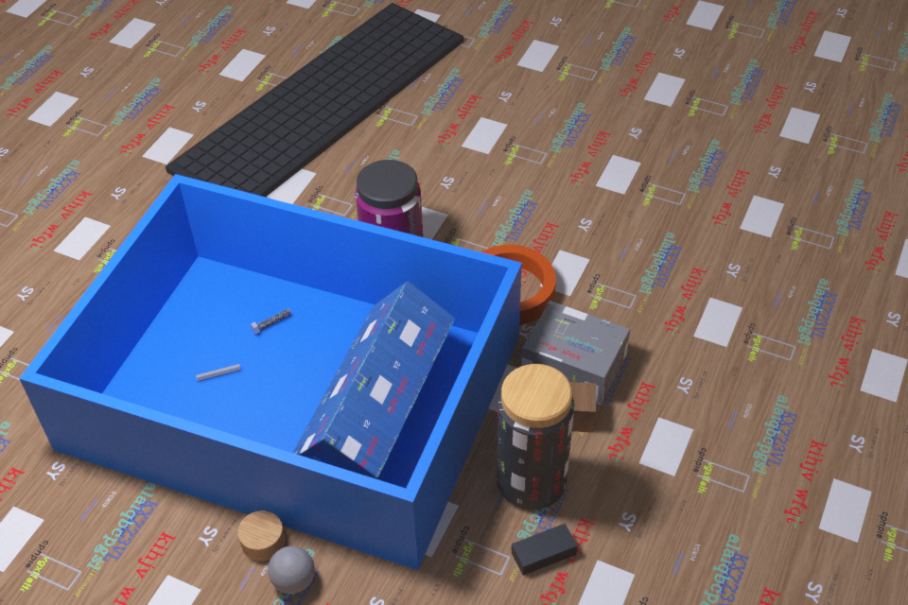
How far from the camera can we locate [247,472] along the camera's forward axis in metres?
1.100

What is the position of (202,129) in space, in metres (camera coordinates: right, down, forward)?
(-0.324, -0.223, 1.543)

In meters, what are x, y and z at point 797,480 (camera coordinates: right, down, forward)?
(0.339, 0.176, 1.178)

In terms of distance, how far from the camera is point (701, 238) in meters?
1.399

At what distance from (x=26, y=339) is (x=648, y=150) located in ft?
2.543

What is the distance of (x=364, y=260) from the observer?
4.215 feet

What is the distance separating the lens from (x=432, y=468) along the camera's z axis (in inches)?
42.10

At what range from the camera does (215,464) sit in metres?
1.112

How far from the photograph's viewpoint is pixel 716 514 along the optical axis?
1.155 m

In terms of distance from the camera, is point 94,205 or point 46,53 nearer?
point 94,205

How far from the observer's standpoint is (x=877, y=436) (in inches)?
47.70

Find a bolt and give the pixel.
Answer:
(269,321)

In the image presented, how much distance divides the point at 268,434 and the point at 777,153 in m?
0.730

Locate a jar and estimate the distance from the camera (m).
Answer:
[534, 436], 1.062 m

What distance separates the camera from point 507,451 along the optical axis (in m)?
1.101

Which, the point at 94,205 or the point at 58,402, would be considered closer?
the point at 58,402

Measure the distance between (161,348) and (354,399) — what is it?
0.919 ft

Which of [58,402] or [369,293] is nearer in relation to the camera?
[58,402]

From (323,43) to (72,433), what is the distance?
0.718m
